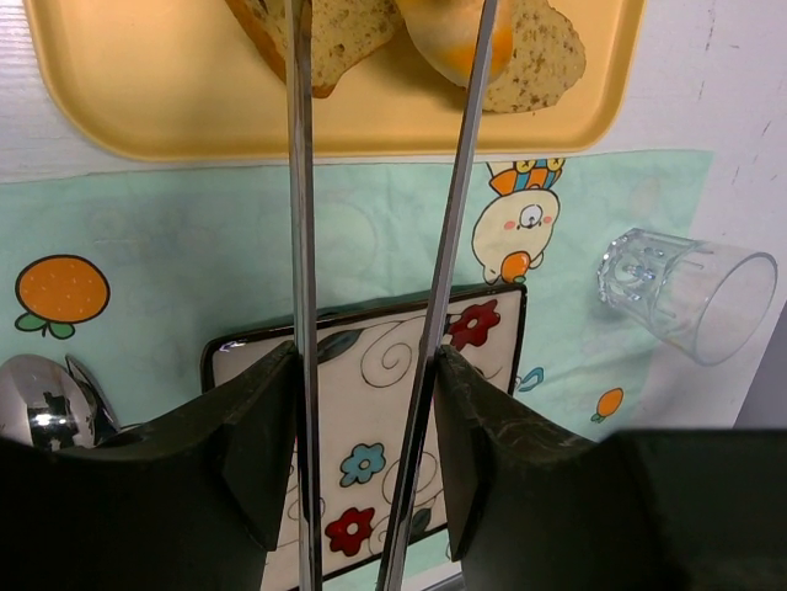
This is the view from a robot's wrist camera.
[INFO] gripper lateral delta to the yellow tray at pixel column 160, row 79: 88 mm left
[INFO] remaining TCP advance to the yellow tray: 113 mm
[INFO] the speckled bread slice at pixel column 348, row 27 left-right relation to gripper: left
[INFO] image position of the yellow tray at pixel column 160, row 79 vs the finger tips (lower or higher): higher
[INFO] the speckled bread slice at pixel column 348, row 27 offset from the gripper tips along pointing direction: 132 mm
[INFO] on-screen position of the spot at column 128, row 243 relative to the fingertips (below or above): above
